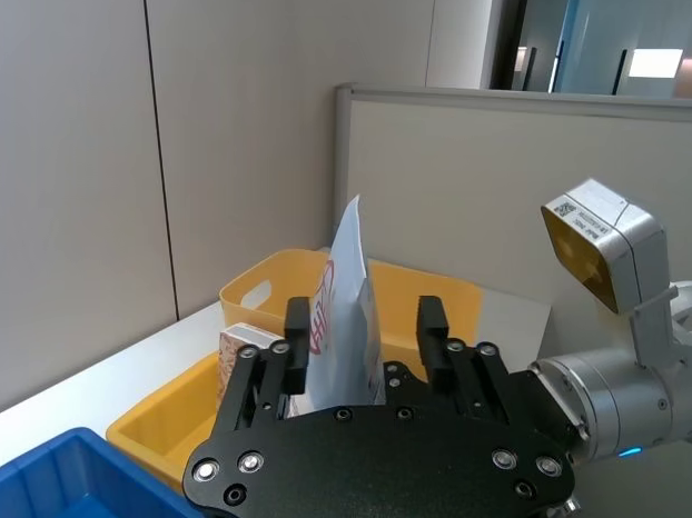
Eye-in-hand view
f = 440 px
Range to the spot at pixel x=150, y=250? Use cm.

58.6 cm or so.

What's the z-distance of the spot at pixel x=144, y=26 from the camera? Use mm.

Roughly 497 mm from the viewpoint.

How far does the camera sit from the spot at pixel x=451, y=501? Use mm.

The camera is 98 mm from the spot at pixel x=451, y=501.

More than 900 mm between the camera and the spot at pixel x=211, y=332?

No.

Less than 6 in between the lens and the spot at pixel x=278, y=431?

Yes.

